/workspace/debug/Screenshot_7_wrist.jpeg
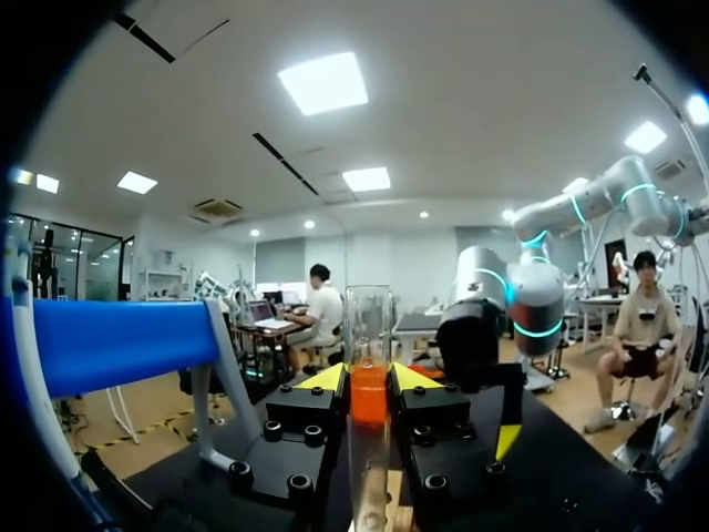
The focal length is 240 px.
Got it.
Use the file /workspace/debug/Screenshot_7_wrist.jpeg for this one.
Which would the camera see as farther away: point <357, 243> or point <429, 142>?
That's point <357, 243>.
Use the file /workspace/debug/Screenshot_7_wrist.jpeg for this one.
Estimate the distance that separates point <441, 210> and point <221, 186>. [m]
Looks like 3.82 m.
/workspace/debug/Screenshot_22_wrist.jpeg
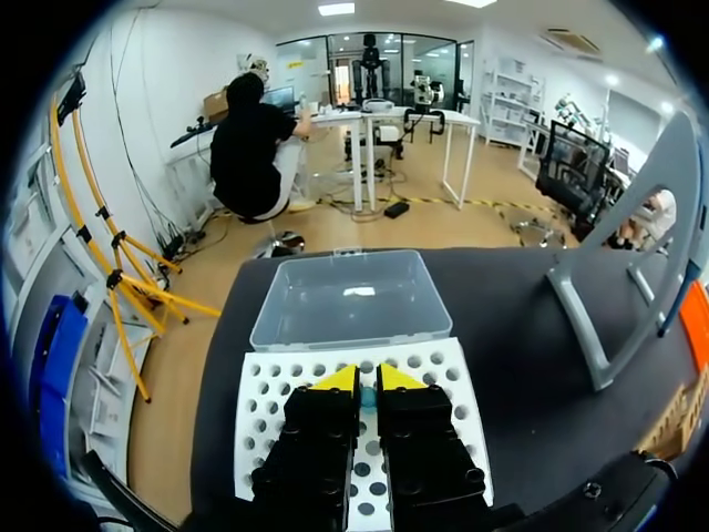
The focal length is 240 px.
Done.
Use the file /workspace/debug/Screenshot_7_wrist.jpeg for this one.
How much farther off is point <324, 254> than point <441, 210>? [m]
It's 1.52 m deeper.
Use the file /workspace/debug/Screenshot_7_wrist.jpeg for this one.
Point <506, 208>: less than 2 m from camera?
No.
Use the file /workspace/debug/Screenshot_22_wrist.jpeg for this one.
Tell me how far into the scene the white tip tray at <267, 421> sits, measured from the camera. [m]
About 0.10 m.
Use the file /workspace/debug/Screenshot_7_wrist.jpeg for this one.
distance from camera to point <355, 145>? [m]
The depth is 2.34 m.
